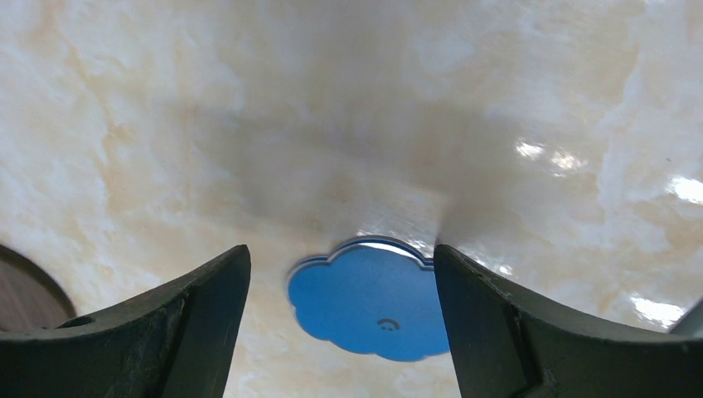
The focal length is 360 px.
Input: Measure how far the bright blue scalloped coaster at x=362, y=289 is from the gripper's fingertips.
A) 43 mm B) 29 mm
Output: B)
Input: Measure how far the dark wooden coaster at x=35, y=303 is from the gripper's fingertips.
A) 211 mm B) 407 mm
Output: A)
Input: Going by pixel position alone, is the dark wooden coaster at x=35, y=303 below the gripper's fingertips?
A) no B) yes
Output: B)
